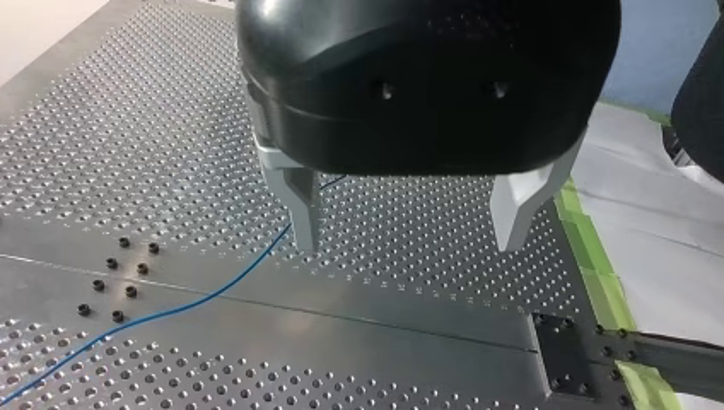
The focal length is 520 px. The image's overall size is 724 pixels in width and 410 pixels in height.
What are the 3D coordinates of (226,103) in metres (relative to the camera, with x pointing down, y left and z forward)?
(-0.177, 0.213, 0.781)

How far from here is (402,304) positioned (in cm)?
55.9

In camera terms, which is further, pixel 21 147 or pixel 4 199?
pixel 21 147

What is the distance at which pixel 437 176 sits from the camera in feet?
2.480

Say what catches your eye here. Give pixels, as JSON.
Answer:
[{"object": "thin blue cable", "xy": [173, 311]}]

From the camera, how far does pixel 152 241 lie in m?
0.550

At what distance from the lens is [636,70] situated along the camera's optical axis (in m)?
1.239

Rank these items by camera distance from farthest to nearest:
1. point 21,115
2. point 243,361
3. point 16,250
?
point 21,115, point 16,250, point 243,361

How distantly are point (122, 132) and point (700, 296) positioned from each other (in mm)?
788

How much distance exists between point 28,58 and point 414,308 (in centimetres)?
73.3

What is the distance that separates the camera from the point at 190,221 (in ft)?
1.913

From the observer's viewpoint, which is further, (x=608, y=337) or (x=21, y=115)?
(x=21, y=115)

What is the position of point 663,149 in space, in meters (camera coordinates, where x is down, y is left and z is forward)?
(-0.139, -0.573, 1.011)

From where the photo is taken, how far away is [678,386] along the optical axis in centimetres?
56.1

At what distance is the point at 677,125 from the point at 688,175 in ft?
0.458

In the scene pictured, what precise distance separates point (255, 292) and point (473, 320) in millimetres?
236

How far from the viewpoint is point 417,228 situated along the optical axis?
0.660m

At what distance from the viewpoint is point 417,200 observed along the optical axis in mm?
704
